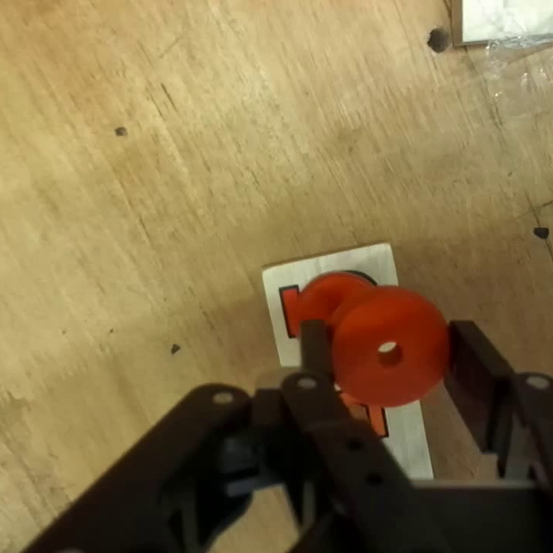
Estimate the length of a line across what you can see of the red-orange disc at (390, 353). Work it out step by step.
True span ≈ 3.4 cm
Endpoints: (384, 287), (396, 405)
Apparent span = sqrt((396 - 384)^2 + (405 - 287)^2) = 119 px
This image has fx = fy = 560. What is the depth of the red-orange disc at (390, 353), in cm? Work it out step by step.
Depth = focal length * true span / apparent span = 560 * 3.4 / 119 = 16.0 cm
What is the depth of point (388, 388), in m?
0.16
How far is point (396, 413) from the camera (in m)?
0.24
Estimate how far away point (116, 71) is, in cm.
22.5
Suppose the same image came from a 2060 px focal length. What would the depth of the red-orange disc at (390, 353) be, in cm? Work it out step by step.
Depth = focal length * true span / apparent span = 2060 * 3.4 / 119 = 58.9 cm
